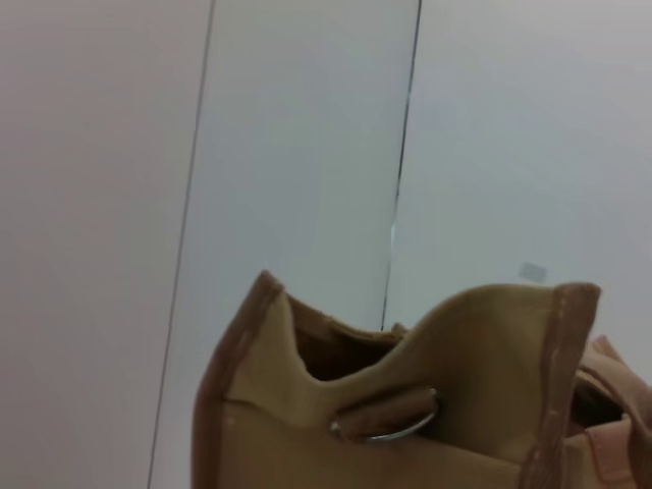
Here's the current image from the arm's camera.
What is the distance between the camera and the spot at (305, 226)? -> approx. 70.4 centimetres
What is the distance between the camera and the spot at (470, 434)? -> approx. 18.4 centimetres
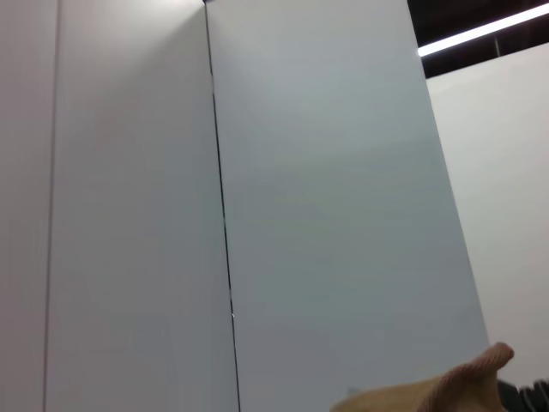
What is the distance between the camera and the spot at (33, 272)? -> approx. 53.6 centimetres
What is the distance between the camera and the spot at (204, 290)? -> approx. 82.7 centimetres
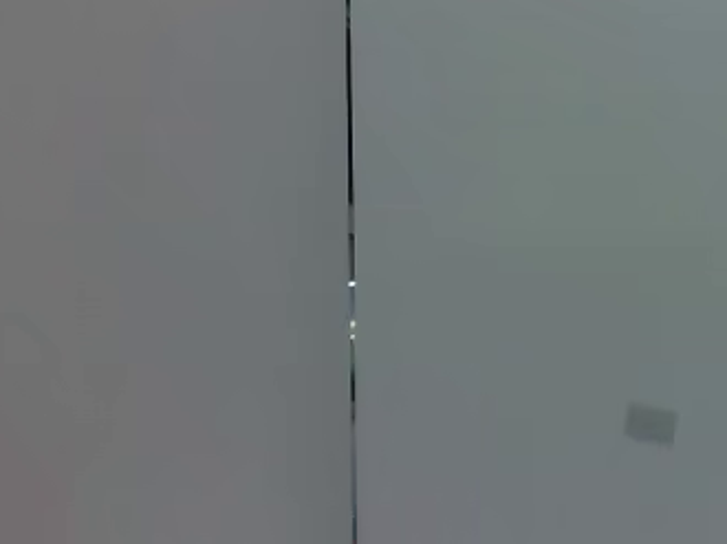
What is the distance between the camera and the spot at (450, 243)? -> approx. 84.6 centimetres
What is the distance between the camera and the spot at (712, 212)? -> approx. 77.4 centimetres
